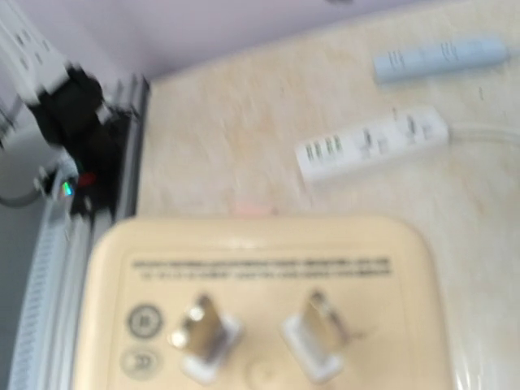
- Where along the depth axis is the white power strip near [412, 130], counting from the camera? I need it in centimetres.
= 41.1
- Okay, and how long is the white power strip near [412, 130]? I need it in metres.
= 0.160
